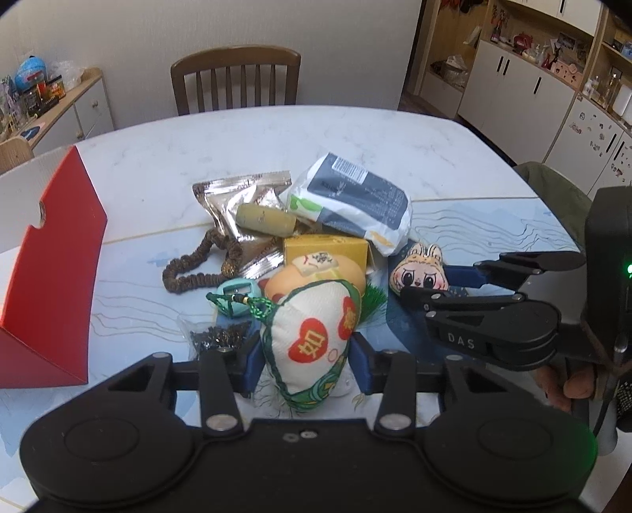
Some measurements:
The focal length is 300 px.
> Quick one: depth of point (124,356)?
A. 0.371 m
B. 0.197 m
B
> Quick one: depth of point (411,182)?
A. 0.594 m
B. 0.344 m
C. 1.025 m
B
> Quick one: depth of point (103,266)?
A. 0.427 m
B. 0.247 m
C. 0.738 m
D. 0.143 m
B
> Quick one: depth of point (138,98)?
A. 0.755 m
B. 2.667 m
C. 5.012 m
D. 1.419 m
A
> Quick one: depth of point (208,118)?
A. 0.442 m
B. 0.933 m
A
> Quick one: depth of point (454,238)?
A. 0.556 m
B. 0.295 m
B
